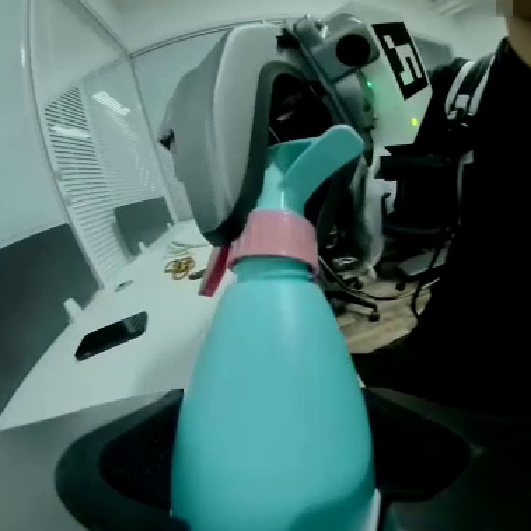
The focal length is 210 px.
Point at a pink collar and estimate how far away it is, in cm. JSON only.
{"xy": [275, 237], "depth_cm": 6.7}
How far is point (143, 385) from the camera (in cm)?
22.8
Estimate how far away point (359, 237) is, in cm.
100.7
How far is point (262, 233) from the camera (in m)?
0.067
